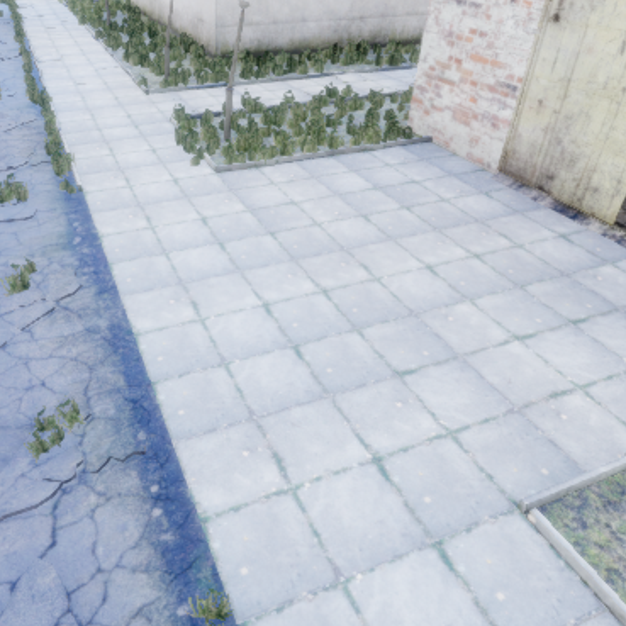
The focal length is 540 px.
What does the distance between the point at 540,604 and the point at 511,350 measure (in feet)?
11.4

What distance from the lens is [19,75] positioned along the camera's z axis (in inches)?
707

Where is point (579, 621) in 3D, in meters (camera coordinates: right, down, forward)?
(2.17, 2.56, 5.17)

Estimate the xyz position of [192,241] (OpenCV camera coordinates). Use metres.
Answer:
(-2.21, -1.30, 9.55)

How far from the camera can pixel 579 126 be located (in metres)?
11.0

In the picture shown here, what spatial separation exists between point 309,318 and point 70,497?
4.05m

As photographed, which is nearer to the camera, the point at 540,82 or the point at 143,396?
the point at 143,396

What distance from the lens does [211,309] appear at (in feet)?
26.3

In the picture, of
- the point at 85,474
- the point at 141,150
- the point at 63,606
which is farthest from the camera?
the point at 141,150

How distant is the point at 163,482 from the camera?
5653mm

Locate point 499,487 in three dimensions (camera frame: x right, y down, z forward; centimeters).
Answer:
(187, 178, 614)

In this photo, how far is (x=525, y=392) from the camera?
288 inches

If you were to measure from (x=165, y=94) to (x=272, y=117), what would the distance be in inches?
183

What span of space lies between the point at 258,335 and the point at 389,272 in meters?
2.76

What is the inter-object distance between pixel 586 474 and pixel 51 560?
17.6 ft

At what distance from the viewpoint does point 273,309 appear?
26.8 ft

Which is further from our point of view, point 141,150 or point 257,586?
point 141,150

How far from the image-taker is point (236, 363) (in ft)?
23.5

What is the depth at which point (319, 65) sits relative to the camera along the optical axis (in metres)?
19.7

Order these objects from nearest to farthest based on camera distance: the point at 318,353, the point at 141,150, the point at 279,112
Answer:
the point at 318,353
the point at 141,150
the point at 279,112

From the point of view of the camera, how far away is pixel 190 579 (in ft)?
16.2

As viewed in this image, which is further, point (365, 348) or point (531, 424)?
point (365, 348)

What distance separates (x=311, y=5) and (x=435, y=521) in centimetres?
2161
